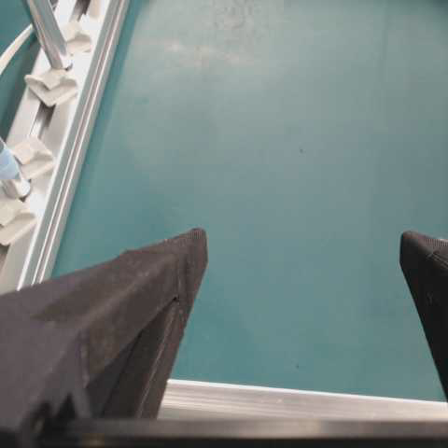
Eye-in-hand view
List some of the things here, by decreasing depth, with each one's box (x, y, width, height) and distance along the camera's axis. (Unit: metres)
beige plastic clip: [62, 21, 30, 34], 0.330 m
beige plastic clip: [25, 69, 53, 38], 0.311 m
silver aluminum rail: [0, 0, 129, 293], 0.305 m
metal rod: [22, 0, 50, 69], 0.299 m
beige plastic clip: [12, 137, 43, 43], 0.293 m

